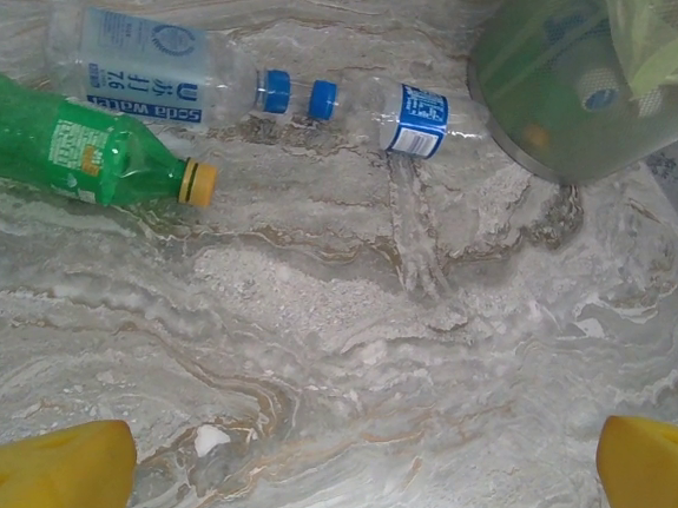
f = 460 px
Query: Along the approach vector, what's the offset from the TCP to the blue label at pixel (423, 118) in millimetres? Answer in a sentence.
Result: The gripper's remaining advance to be level with the blue label at pixel (423, 118) is 331 mm.
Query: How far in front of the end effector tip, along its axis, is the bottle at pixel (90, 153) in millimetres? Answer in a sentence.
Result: The bottle at pixel (90, 153) lies ahead of the gripper tips, along the gripper axis, by 205 mm.
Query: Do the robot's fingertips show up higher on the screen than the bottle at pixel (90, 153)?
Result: No.
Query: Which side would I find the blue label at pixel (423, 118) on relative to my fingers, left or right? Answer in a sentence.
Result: Compared with the jaws, the blue label at pixel (423, 118) is off to the right.
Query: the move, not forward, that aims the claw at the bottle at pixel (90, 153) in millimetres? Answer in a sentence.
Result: The gripper is lined up with the bottle at pixel (90, 153) once it moves 162 mm left and 18 mm up.
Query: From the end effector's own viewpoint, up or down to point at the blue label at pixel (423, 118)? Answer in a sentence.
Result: From the wrist cam's viewpoint, getting the tool on the blue label at pixel (423, 118) means going up.
